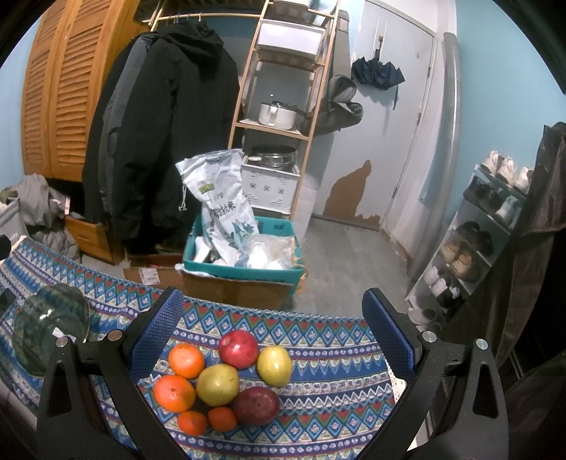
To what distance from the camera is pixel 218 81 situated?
2.299ft

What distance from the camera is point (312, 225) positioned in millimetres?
1686

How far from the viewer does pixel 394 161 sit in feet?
5.044

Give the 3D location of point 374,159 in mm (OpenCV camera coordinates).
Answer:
(794, -553, 1538)

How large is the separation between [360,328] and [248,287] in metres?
0.342

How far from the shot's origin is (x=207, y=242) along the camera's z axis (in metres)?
0.674

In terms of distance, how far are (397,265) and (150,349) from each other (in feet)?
5.550

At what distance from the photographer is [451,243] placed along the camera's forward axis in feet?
2.762

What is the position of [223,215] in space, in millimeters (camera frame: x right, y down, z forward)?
(-149, -39, 629)

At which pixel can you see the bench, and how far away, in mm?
(318, 406), 293 mm

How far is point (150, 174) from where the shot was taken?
59.0cm

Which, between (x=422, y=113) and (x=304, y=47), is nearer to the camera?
(x=304, y=47)

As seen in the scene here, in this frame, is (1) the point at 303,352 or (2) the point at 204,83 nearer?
(1) the point at 303,352

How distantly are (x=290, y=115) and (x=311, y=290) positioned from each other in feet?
2.715

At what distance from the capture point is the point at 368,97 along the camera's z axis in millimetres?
1284

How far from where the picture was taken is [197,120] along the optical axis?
60.4cm

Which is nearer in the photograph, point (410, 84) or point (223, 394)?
point (223, 394)

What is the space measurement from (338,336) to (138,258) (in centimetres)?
83.1
